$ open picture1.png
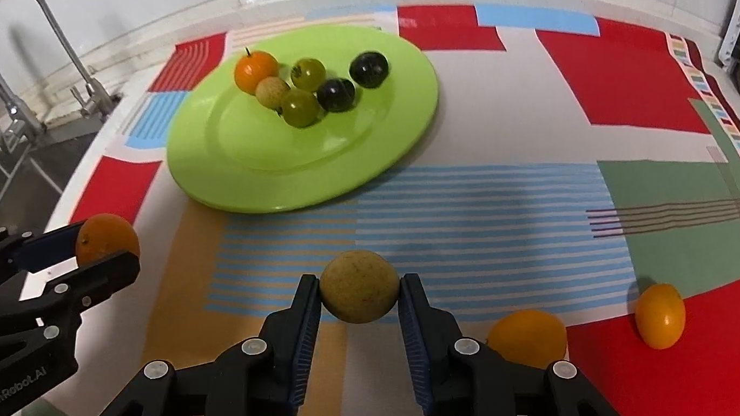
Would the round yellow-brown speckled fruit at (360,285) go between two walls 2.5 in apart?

yes

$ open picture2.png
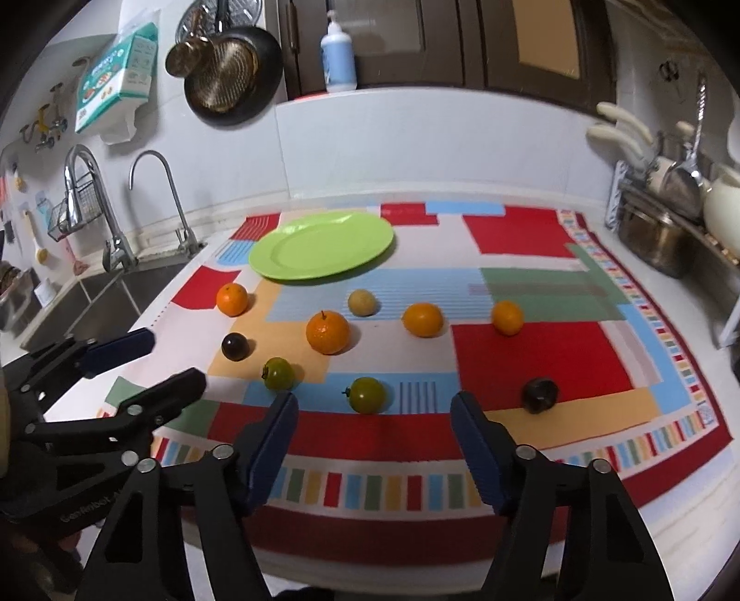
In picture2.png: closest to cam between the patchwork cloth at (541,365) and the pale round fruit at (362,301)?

the patchwork cloth

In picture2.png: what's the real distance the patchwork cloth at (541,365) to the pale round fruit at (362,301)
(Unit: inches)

7.2 in

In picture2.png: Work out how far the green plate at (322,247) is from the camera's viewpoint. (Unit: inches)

16.3 in

